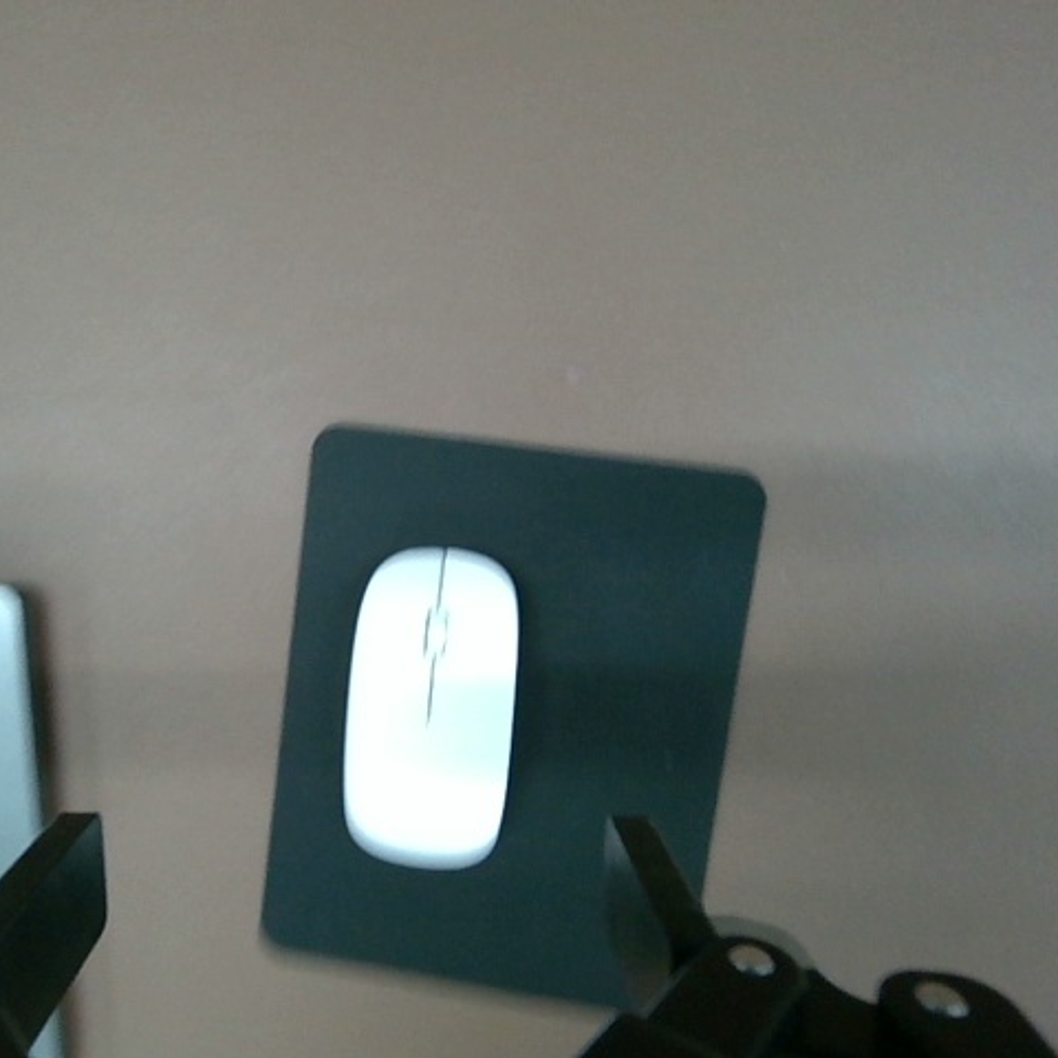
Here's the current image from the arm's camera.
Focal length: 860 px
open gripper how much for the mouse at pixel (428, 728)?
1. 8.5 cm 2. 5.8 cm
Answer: 2.
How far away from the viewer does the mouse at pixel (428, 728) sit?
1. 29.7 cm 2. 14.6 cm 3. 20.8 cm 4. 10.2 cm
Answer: 1.
